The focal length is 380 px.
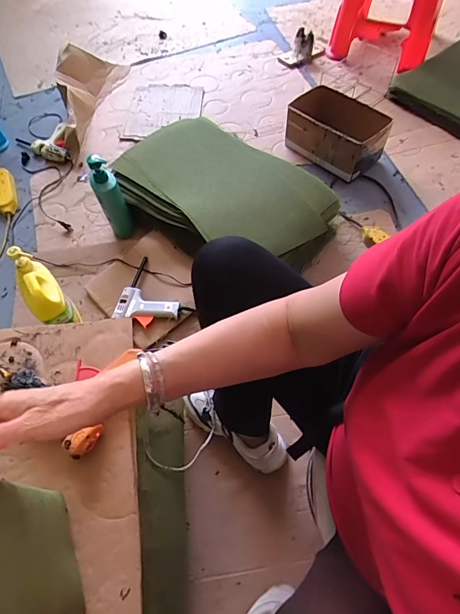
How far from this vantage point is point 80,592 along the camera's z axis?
43.5 cm

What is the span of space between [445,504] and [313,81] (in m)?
1.565

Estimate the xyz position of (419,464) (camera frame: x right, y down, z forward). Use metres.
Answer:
(0.143, 0.118, 0.287)

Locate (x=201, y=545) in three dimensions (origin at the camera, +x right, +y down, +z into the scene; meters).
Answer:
(-0.055, 0.467, 0.745)

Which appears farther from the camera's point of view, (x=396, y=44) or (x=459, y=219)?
(x=396, y=44)

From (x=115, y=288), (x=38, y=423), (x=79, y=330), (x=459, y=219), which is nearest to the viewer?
(x=459, y=219)

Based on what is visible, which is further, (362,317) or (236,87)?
(236,87)

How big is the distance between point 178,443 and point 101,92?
131.5cm

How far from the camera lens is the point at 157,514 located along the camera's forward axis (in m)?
0.742

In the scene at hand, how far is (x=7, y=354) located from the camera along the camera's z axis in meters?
0.588

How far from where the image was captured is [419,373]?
11.46 inches

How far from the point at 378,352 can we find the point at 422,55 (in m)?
1.671

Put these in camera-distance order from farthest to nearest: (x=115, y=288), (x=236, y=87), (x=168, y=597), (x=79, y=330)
(x=236, y=87), (x=115, y=288), (x=168, y=597), (x=79, y=330)

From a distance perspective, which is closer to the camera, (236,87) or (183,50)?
(236,87)

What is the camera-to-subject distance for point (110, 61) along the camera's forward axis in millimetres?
1540

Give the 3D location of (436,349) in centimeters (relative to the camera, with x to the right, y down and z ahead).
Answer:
(14.8, 3.0, 27.2)

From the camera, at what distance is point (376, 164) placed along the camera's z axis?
4.035 feet

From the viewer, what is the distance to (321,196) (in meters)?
1.014

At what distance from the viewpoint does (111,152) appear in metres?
1.318

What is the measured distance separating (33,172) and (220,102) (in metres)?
0.713

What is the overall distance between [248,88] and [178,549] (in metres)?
1.491

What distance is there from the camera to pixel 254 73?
1.499 meters

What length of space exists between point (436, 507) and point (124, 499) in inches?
14.63
